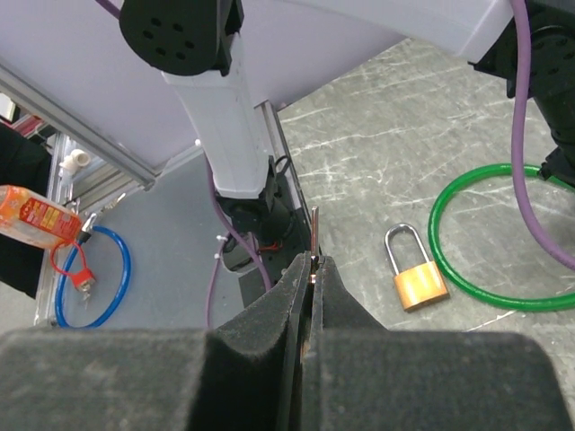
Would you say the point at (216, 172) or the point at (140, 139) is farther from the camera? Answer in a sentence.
Between the point at (216, 172) and the point at (140, 139), the greater distance from the camera belongs to the point at (140, 139).
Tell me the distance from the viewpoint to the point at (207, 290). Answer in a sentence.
From where the picture was taken, the point at (207, 290) is about 625 mm away.
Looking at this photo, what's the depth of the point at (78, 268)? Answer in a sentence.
The camera sees the point at (78, 268) at a depth of 802 mm.
